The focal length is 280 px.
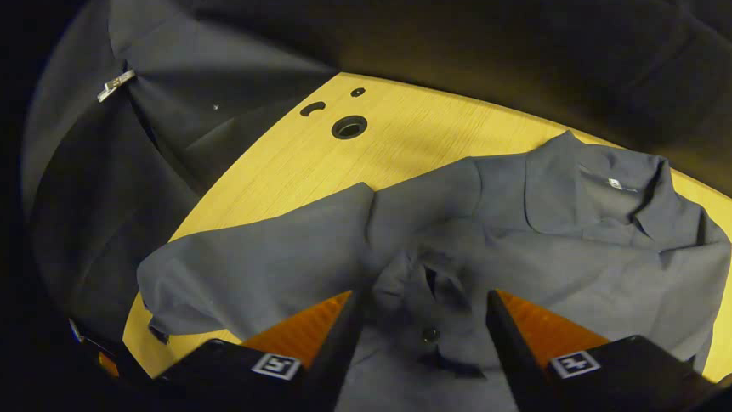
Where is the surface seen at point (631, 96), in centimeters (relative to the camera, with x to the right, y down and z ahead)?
(26.3, -12.3, 15.2)

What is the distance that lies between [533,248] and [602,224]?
0.088 meters

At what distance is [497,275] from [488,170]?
0.125m

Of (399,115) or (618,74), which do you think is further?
(399,115)

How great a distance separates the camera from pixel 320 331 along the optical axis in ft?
0.353

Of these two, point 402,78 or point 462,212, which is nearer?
point 462,212

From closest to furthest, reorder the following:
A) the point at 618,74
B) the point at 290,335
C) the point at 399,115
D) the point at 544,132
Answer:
the point at 290,335 → the point at 618,74 → the point at 544,132 → the point at 399,115

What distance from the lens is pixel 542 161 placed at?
247 mm

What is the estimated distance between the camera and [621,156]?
0.218 meters

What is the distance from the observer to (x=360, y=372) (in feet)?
0.645

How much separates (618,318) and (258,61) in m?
0.692

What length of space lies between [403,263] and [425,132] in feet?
0.633

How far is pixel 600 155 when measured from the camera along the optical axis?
0.746ft

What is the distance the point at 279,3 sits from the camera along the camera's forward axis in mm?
275

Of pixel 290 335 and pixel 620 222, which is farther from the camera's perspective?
pixel 620 222

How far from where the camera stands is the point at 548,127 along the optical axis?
280 millimetres

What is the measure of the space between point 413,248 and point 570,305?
15.8cm

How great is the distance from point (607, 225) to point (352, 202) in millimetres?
275

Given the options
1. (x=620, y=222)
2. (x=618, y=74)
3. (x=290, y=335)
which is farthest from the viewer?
(x=620, y=222)

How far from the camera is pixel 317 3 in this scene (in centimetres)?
25.3

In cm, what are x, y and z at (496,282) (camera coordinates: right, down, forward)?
(10.8, 7.8, 20.6)

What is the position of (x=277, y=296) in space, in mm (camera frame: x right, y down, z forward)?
(-94, 106, 256)

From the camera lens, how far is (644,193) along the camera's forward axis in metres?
0.190
